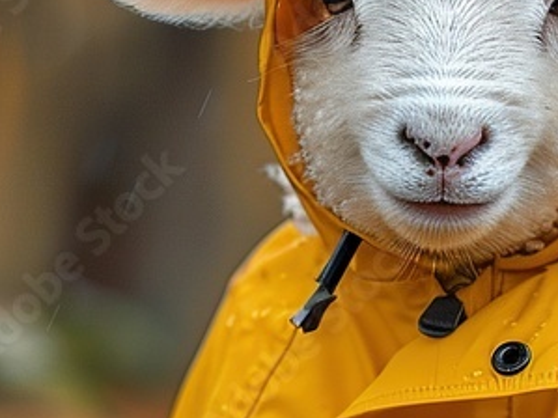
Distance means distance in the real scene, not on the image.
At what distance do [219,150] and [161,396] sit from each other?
134 cm

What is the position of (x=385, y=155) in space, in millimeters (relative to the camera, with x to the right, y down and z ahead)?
(142, -71, 2210)

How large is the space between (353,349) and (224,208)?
188 inches

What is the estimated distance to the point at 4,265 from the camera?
6812 mm

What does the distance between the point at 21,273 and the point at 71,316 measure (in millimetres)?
1701

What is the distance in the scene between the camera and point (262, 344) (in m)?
2.50

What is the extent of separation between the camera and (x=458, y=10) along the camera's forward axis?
2.23 metres

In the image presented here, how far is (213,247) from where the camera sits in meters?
7.22

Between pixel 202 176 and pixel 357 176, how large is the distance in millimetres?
4797

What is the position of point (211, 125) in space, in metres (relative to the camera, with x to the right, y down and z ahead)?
(-0.28, -0.35, 7.03)

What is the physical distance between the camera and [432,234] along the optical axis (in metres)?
2.24

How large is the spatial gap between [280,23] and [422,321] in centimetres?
51

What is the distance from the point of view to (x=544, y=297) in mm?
2312

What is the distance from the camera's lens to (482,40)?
2216mm

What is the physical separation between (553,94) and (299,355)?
1.79 ft

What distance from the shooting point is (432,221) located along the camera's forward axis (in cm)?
223

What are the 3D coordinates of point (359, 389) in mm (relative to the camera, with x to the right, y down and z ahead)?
(117, 262, 2408)

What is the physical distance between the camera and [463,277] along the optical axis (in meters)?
2.42
